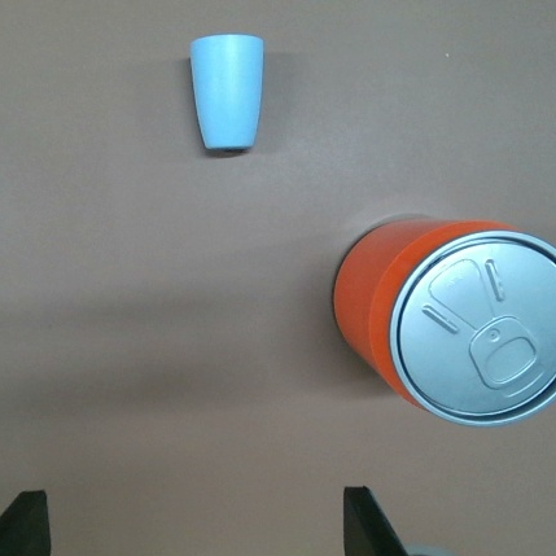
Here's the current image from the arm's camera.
* **the cup seen at (228, 61)/the lid farther from lens:** the cup
* **the cup seen at (228, 61) physical width:** 69 mm
* **range the cup seen at (228, 61) to the lid seen at (493, 318):** 344 mm
